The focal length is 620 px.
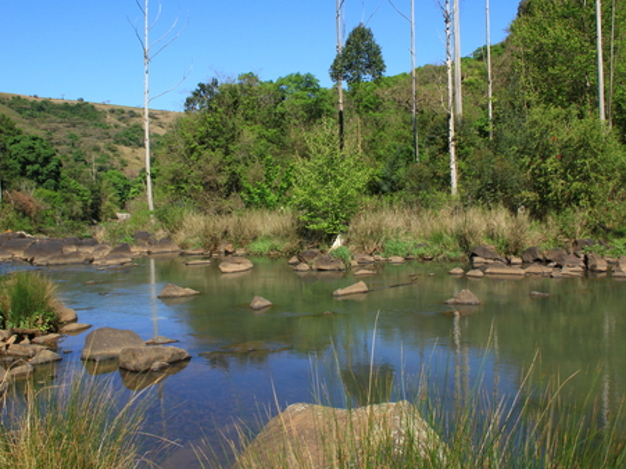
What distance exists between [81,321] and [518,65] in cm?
2810

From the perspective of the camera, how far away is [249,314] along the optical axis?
1197 centimetres

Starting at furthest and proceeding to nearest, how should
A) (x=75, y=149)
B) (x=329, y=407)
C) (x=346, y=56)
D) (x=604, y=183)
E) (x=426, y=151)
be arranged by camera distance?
(x=75, y=149) → (x=346, y=56) → (x=426, y=151) → (x=604, y=183) → (x=329, y=407)

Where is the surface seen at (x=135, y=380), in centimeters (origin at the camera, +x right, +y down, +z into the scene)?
(-226, 187, 793)

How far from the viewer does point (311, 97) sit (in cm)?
4672

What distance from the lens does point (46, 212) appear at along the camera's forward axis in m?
37.6

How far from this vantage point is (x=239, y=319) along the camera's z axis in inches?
452

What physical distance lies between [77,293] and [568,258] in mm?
12576

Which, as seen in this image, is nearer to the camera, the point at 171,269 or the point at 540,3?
the point at 171,269

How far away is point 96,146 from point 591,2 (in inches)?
2400

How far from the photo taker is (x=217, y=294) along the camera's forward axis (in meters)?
14.3

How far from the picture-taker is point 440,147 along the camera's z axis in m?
29.3

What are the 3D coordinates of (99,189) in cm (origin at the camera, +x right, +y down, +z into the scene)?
(-1737, -367, 5062)

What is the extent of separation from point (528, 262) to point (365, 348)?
10.0 meters

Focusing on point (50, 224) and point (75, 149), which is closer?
point (50, 224)

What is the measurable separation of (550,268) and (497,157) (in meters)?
6.27

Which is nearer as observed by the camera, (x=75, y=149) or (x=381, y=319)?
(x=381, y=319)

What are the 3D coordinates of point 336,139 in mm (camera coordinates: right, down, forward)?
(796, -3203, 20899)

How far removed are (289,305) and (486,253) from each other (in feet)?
25.3

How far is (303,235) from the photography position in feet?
73.1

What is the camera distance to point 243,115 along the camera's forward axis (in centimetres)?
3723

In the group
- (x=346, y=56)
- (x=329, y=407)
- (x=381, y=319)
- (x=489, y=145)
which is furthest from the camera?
(x=346, y=56)

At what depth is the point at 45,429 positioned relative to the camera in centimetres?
410
